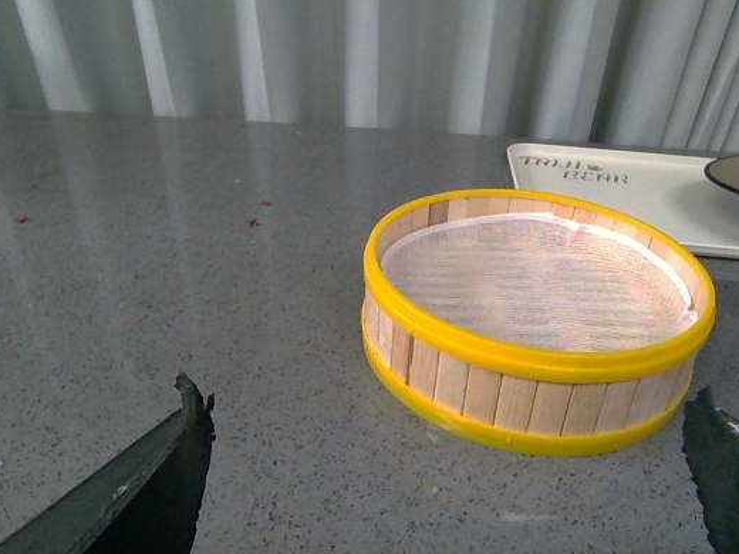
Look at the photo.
Say how far the point at column 509, row 470 is from the point at column 689, row 176.
[A] 109.2 cm
[B] 56.3 cm
Answer: [B]
The point at column 277, row 361 and the point at column 54, row 287: distance?
[A] 35.2 cm
[B] 63.8 cm
[C] 19.4 cm
[D] 10.7 cm
Answer: [C]
Tell me which of the point at column 54, row 287 and the point at column 509, row 470 is more distant from the lens.
[A] the point at column 509, row 470
[B] the point at column 54, row 287
Answer: [B]
So how far away from us is the point at column 502, row 280 in this picture?
[A] 20.9 cm
[B] 10.9 cm
[C] 40.1 cm
Answer: [C]
Nearer to camera: the point at column 64, row 523, or the point at column 680, row 328?
[A] the point at column 680, row 328
[B] the point at column 64, row 523
Answer: [B]
Tell me the distance from the viewpoint to the point at column 689, row 176.
[A] 68.7 cm
[B] 98.7 cm
Answer: [A]
Are the camera and the point at column 277, row 361 separated by more than 20 cm?
[A] No
[B] Yes
Answer: [B]
